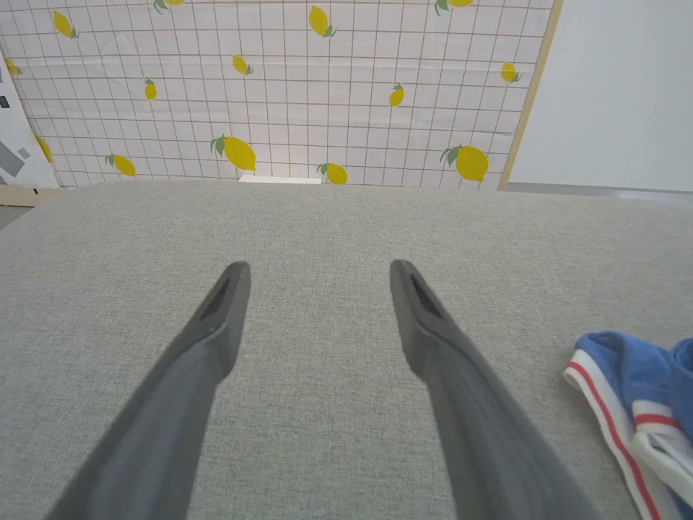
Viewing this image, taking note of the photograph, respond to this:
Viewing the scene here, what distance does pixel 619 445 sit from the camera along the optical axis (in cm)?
18.4

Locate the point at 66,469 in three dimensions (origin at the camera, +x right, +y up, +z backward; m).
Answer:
(-0.136, -0.103, -0.155)

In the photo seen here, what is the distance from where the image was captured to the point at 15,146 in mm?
904

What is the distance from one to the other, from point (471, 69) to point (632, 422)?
796 millimetres

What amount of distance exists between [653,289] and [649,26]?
102.1 centimetres

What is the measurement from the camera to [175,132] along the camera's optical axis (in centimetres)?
87.6

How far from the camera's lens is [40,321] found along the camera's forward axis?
0.223 meters

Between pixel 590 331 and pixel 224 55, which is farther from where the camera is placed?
pixel 224 55

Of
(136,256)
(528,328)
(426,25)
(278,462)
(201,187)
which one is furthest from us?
(426,25)

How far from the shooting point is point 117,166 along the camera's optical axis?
37.01 inches

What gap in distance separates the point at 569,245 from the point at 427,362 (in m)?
0.294

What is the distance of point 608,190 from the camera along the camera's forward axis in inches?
45.73

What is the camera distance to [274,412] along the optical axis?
0.617 feet

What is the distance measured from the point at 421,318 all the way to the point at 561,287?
0.741 ft

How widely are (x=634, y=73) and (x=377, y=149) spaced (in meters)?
0.721

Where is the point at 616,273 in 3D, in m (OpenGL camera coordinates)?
(0.211, -0.010, -0.297)

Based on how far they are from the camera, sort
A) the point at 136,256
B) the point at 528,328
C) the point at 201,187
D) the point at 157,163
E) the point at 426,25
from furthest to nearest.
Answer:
the point at 157,163 > the point at 426,25 > the point at 201,187 > the point at 136,256 > the point at 528,328

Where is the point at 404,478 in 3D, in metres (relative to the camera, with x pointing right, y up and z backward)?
(0.026, -0.102, -0.169)

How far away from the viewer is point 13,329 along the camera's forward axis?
0.711 feet

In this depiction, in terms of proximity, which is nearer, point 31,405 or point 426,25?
point 31,405

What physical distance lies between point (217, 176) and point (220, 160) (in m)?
0.051

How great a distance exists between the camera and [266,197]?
1.260 ft

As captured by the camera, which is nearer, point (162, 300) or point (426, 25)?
point (162, 300)
